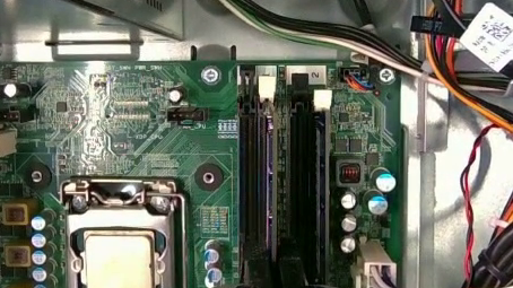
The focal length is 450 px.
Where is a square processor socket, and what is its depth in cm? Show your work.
Pixel: (119, 276)
Endpoints: (83, 268), (155, 268)
Span in the image = 155 - 83 = 72 px
Real span ≈ 3.0 cm
Distance = focal length · real span / span in the image = 450 · 3.0 / 72 = 18.8 cm
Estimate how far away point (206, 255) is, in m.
0.19
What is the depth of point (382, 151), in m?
0.18
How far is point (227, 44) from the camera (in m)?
0.20
